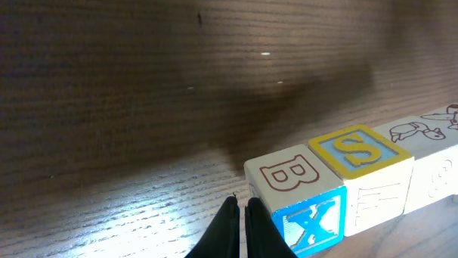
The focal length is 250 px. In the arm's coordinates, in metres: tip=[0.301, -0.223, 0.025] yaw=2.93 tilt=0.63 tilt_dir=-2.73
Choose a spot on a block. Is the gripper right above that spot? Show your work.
Block: at (299, 190)
Going straight down, the gripper lands at: (208, 183)
Error right in the picture ≈ 0.013 m
Error up in the picture ≈ 0.012 m (measured parallel to the ground, though from here the point appears below the landing spot)
Picture right, in the arm's axes = (cos(yaw), sin(yaw)) = (cos(2.93), sin(2.93)) = (-0.978, 0.210)
Picture up, in the arm's axes = (-sin(yaw), cos(yaw)) = (-0.210, -0.978)
Move = error right · picture right + error up · picture up = 0.013 · (-0.978, 0.210) + 0.012 · (-0.210, -0.978) = (-0.015, -0.009) m
New position = tip + move = (0.301, -0.223) + (-0.015, -0.009) = (0.286, -0.232) m
Length of the move = √((-0.015)² + (-0.009)²) = 0.017 m
Lined up (within 0.02 m)? 0.017 < 0.02, so yes
